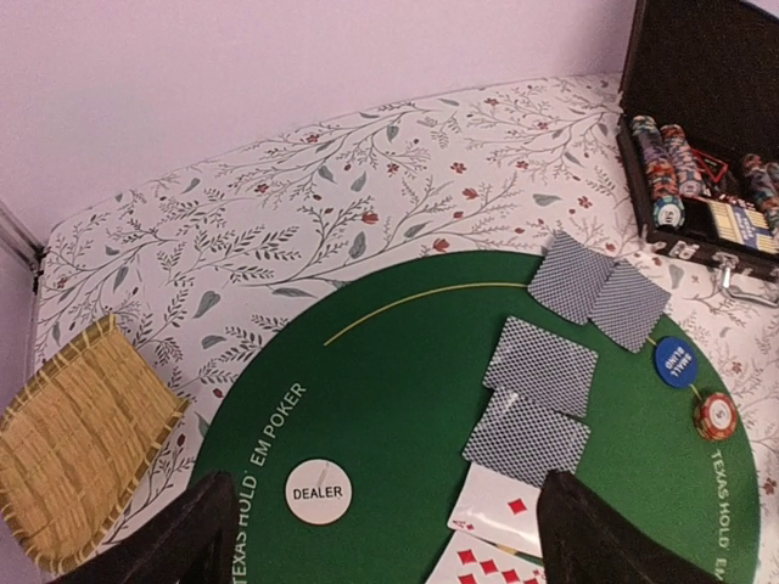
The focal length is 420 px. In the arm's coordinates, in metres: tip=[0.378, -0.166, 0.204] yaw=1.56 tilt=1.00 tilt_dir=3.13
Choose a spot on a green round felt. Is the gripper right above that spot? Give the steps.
Green round felt: at (391, 406)
Spot straight below the gripper: (391, 509)
Error right in the picture ≈ 0.000 m
Error up in the picture ≈ 0.076 m
Picture right, in the arm's axes = (cos(yaw), sin(yaw)) = (cos(1.56), sin(1.56)) = (0.011, 1.000)
Picture up, in the arm's axes = (-sin(yaw), cos(yaw)) = (-1.000, 0.011)
Move = error right · picture right + error up · picture up = 0.000 · (0.011, 1.000) + 0.076 · (-1.000, 0.011) = (-0.076, 0.001) m
Goal = tip + move = (0.378, -0.166) + (-0.076, 0.001) = (0.302, -0.165) m
Length of the move = √((-0.076)² + 0.001²) = 0.076 m
Lined up (within 0.02 m)? 0.076 ≥ 0.02, so no
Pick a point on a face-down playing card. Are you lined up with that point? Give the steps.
Face-down playing card: at (520, 438)
Spot straight below the gripper: (391, 509)
Error right in the picture ≈ 0.095 m
Error up in the picture ≈ 0.047 m
Picture right, in the arm's axes = (cos(yaw), sin(yaw)) = (cos(1.56), sin(1.56)) = (0.011, 1.000)
Picture up, in the arm's axes = (-sin(yaw), cos(yaw)) = (-1.000, 0.011)
Move = error right · picture right + error up · picture up = 0.095 · (0.011, 1.000) + 0.047 · (-1.000, 0.011) = (-0.046, 0.096) m
Goal = tip + move = (0.378, -0.166) + (-0.046, 0.096) = (0.332, -0.070) m
Length of the move = √((-0.046)² + 0.096²) = 0.106 m
Lined up (within 0.02 m)? 0.106 ≥ 0.02, so no
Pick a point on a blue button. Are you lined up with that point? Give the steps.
Blue button: at (674, 358)
Spot straight below the gripper: (391, 509)
Error right in the picture ≈ 0.250 m
Error up in the picture ≈ 0.099 m
Picture right, in the arm's axes = (cos(yaw), sin(yaw)) = (cos(1.56), sin(1.56)) = (0.011, 1.000)
Picture up, in the arm's axes = (-sin(yaw), cos(yaw)) = (-1.000, 0.011)
Move = error right · picture right + error up · picture up = 0.250 · (0.011, 1.000) + 0.099 · (-1.000, 0.011) = (-0.096, 0.251) m
Goal = tip + move = (0.378, -0.166) + (-0.096, 0.251) = (0.282, 0.085) m
Length of the move = √((-0.096)² + 0.251²) = 0.269 m
Lined up (within 0.02 m)? 0.269 ≥ 0.02, so no
